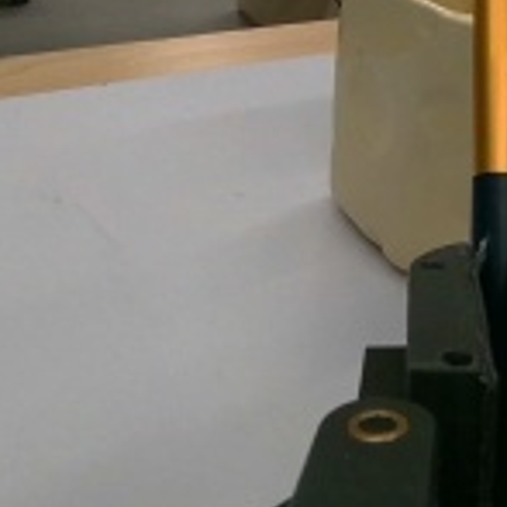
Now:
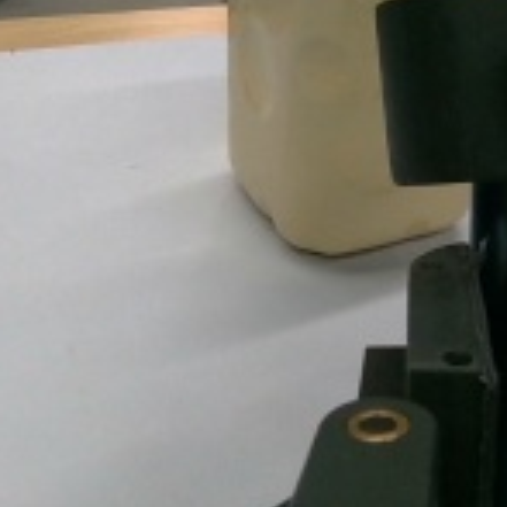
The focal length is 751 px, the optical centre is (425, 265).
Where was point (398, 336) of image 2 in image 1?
hidden
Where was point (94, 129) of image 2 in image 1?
[195, 160]
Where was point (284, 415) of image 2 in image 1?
hidden
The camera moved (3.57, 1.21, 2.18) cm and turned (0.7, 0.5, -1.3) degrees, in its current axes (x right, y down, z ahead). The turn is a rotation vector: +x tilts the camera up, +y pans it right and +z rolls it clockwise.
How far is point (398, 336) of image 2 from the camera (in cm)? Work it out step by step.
Same point in image 1: hidden, so can't triangulate
Estimated depth: about 25.2 cm
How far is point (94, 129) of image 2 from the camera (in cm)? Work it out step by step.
Same point in image 1: (195, 160)
Lens distortion: small
Corrected for the turn = (195, 160) rotated by (-0.7, -0.5, 1.3) degrees = (191, 164)
Shift in x = 191 - 94 = 97 px
Pixels from centre = 191 - 425 = -234 px
Depth = (focal length * move right - pixels from centre * move ahead) / shift = (751 * 3.57 - (-234) * 2.18) / 97 = (2681.07 - (-510.12)) / 97 = 3191.19 / 97 = 32.9 cm
